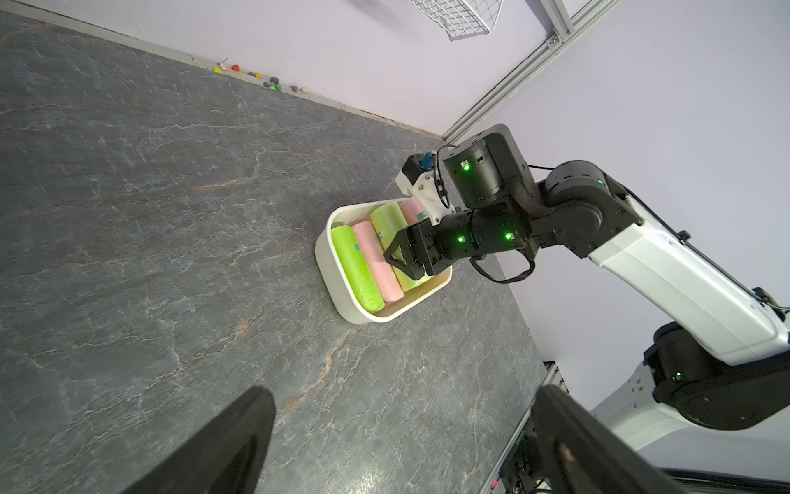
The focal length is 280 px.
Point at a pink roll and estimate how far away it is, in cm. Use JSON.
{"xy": [388, 285], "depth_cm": 41.6}
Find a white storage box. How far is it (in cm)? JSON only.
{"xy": [347, 215], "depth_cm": 40.8}
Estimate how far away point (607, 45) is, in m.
0.663
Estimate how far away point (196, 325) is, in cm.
28.7
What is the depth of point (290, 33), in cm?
45.8
